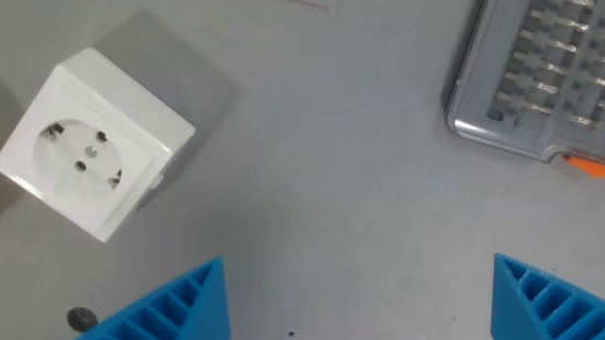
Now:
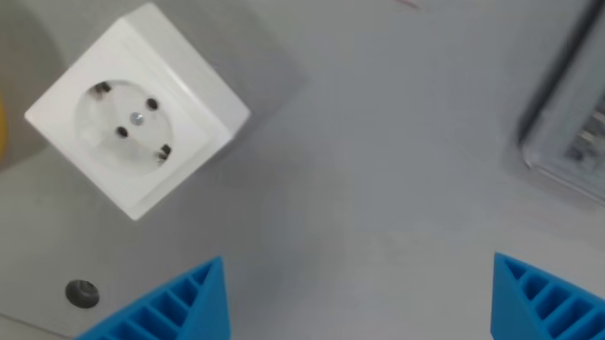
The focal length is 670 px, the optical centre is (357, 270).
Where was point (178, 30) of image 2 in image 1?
[117, 67]
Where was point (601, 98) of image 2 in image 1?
[508, 59]
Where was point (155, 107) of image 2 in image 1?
[104, 138]
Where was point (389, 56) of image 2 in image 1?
[309, 55]
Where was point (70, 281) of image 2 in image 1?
[70, 310]
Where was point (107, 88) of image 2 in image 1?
[60, 129]
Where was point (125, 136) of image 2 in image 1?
[83, 168]
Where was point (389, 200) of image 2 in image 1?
[339, 187]
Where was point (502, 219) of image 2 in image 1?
[446, 187]
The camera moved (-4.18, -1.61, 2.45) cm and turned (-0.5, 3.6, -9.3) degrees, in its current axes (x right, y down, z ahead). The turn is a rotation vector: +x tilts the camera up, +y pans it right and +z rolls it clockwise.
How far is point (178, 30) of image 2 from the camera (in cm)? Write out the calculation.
In image 1: (117, 67)
Lens distortion: small
Corrected for the turn = (117, 67) rotated by (0.5, -3.6, 9.3) degrees = (106, 15)
Shift in x = 106 − 178 = -72 px
Pixels from centre = 106 − 357 = -251 px
Depth = (focal length × move right − pixels from centre × move ahead) / shift = (670 × (-4.18) − (-251) × 2.45) / (-72) = (-2800.6 − (-614.95)) / (-72) = -2185.65 / (-72) = 30.4 cm
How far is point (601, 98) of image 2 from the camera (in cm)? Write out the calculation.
In image 1: (508, 59)
Lens distortion: small
Corrected for the turn = (508, 59) rotated by (0.5, -3.6, 9.3) degrees = (497, 79)
Shift in x = 497 − 601 = -104 px
Pixels from centre = 497 − 357 = 140 px
Depth = (focal length × move right − pixels from centre × move ahead) / shift = (670 × (-4.18) − 140 × 2.45) / (-104) = (-2800.6 − 343) / (-104) = -3143.6 / (-104) = 30.2 cm
